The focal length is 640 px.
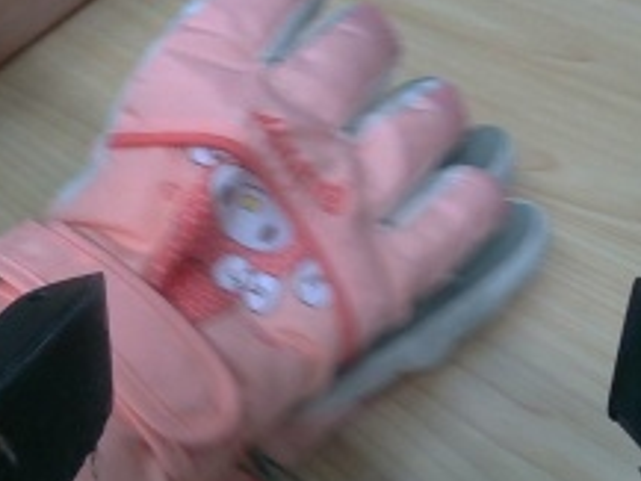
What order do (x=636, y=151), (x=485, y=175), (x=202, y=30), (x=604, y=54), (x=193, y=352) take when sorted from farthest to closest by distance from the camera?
(x=604, y=54) → (x=636, y=151) → (x=485, y=175) → (x=202, y=30) → (x=193, y=352)

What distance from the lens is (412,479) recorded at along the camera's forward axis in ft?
0.637

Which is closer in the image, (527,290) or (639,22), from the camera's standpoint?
(527,290)

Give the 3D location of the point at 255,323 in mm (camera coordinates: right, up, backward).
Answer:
(-16, -20, -155)

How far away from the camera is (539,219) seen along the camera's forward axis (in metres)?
0.215

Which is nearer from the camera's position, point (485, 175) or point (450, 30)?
point (485, 175)

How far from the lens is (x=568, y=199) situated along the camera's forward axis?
250 millimetres

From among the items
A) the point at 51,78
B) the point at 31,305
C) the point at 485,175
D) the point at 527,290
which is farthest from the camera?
the point at 51,78

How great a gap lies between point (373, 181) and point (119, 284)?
0.239 ft

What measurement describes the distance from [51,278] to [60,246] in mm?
13

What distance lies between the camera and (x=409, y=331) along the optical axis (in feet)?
0.641

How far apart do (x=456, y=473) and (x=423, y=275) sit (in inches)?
2.55

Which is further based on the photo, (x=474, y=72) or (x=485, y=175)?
(x=474, y=72)

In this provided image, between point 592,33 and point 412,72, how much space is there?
0.277 ft

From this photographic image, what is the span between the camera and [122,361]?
12.9 cm

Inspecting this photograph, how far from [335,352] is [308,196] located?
4.1cm

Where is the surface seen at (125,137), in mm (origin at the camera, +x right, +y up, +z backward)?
(-49, 26, -161)

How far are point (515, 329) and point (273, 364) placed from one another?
0.335 feet

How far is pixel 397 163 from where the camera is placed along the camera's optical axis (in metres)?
0.180

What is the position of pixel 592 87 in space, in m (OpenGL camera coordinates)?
(0.116, 0.065, -0.283)

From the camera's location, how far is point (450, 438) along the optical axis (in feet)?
0.657

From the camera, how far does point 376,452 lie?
200mm

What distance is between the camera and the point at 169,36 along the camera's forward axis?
0.174m
